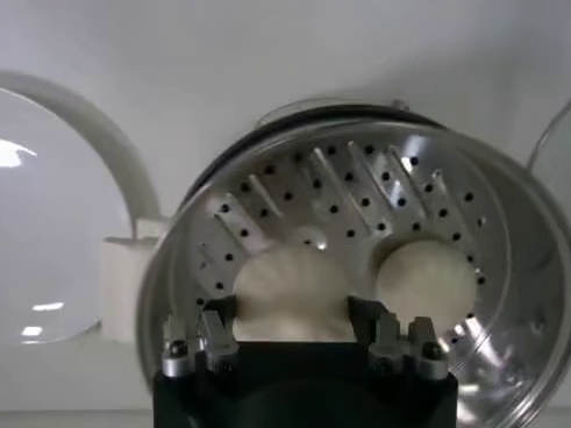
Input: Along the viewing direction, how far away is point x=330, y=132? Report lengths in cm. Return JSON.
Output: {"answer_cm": 21.6}
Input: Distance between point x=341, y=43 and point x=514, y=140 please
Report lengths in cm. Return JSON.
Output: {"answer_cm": 22.4}
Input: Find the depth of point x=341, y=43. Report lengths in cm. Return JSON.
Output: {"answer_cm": 39.8}
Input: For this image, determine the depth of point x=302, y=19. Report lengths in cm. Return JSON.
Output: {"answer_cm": 38.8}
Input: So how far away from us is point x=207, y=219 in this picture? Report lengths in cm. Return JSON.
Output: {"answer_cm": 29.9}
